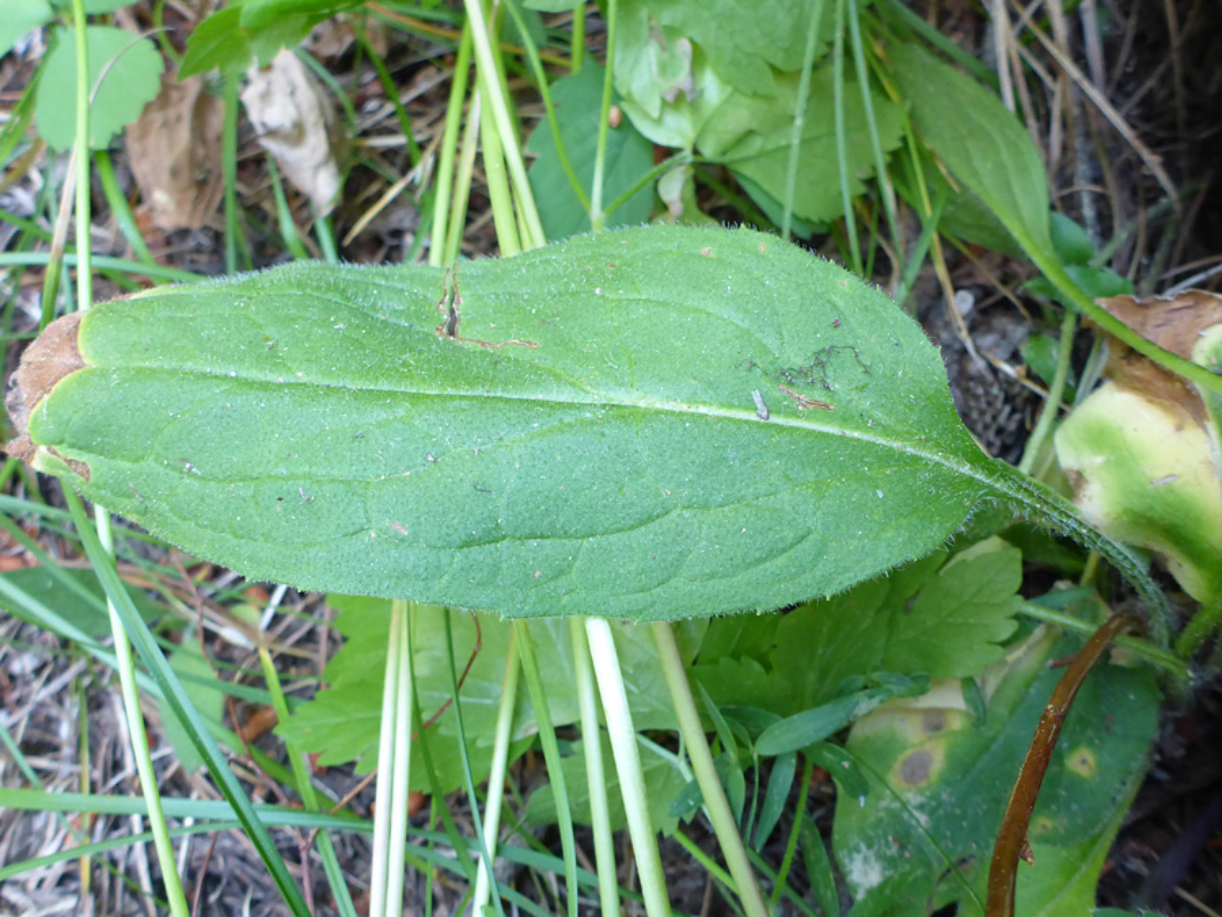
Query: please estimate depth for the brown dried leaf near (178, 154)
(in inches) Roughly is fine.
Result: 6 inches.
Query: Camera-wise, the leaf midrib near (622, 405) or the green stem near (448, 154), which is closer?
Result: It looks like the leaf midrib is nearer.
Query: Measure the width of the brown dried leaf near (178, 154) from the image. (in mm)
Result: Looks like 13 millimeters.
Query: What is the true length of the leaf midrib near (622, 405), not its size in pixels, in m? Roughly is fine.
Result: 0.09 meters.
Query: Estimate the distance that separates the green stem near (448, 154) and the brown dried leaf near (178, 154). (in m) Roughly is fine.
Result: Somewhere around 0.05 meters.
